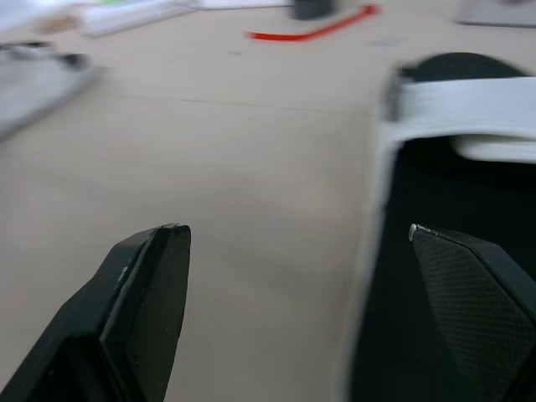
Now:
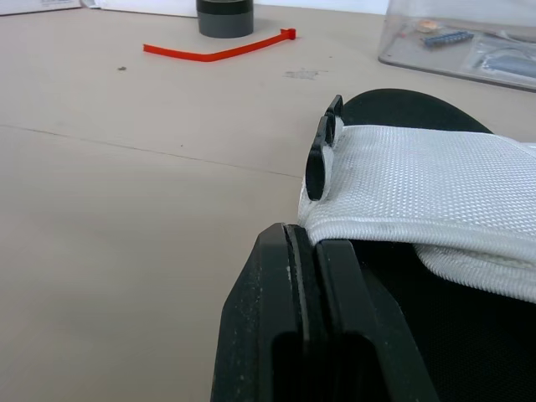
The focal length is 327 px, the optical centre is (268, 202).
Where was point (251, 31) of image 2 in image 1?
[335, 11]
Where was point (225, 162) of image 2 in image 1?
[326, 109]
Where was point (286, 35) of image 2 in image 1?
[368, 10]
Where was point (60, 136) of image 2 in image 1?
[206, 101]
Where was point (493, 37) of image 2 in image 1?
out of view
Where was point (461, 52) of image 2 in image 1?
out of view
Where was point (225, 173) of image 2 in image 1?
[327, 116]
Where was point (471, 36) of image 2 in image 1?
out of view
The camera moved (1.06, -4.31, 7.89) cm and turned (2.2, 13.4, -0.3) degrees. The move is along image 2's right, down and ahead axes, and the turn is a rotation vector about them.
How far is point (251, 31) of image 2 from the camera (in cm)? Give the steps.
Same point in image 1: (335, 11)
Lens distortion: small
With the camera's turn undone = (335, 11) rotated by (-2.2, -13.4, 0.3) degrees = (258, 31)
Shift in x = 258 − 251 = 7 px, too small to triangulate
Depth ≈ 42.6 cm
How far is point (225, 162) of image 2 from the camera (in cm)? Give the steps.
Same point in image 1: (326, 109)
Lens distortion: small
With the camera's turn undone = (326, 109) rotated by (-2.2, -13.4, 0.3) degrees = (249, 124)
Shift in y = 124 − 162 = -38 px
Pixels from centre = 124 − 202 = -78 px
Depth = (focal length × move down − pixels from centre × move ahead) / shift = (327 × (-4.31) − (-78) × 7.89) / (-38) = (-1409.37 − (-615.42)) / (-38) = -793.95 / (-38) = 20.9 cm
